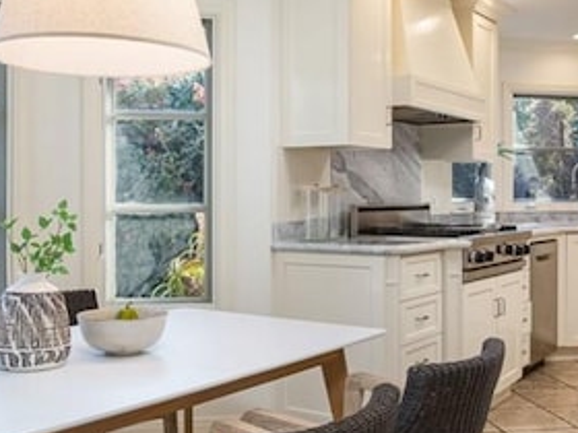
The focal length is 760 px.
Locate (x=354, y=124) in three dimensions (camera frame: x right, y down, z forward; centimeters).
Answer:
(32, -45, 366)

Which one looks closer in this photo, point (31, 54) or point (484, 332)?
point (31, 54)

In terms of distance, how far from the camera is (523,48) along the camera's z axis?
6.24 metres

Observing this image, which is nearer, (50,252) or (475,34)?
(50,252)

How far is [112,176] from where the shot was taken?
12.2 feet

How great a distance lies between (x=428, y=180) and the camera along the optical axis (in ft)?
17.2

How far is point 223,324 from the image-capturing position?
2476 millimetres

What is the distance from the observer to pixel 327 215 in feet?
13.5

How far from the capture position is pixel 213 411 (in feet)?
12.3

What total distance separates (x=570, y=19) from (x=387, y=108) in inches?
92.2

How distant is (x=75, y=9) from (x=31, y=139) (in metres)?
1.87

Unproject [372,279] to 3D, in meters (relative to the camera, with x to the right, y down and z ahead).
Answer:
(0.39, 0.29, 3.51)

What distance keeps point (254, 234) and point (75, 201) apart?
866mm

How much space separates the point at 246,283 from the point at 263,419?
6.39ft

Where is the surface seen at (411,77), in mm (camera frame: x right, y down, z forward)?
(649, -735, 3975)

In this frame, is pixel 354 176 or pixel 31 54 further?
pixel 354 176

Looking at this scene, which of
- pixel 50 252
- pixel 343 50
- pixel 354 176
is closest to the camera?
pixel 50 252

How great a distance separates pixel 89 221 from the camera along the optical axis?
11.8ft

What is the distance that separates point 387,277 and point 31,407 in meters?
2.17

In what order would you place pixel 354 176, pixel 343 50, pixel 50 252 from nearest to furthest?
pixel 50 252
pixel 343 50
pixel 354 176

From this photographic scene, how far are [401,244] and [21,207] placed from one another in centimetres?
176

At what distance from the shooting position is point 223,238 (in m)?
3.73

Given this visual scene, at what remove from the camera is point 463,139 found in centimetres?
508
